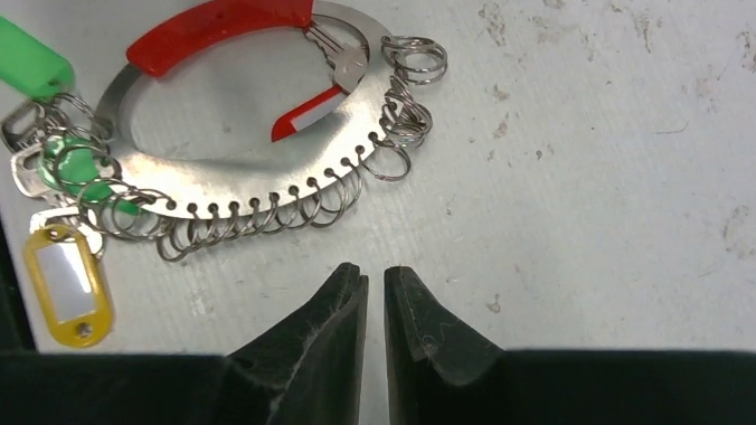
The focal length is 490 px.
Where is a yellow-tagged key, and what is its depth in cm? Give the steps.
Pixel: (59, 258)
Edges: (37, 296), (100, 274)
Span in pixels = sqrt((100 - 37)^2 + (296 - 274)^2) = 67 px
True span ≈ 2.5 cm
Depth = focal length * true span / span in pixels = 490 * 2.5 / 67 = 18.3 cm
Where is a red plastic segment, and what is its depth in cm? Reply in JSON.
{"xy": [237, 15], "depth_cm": 20.8}
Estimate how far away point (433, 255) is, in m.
0.209
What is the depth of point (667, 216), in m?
0.223
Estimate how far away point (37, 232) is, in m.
0.191
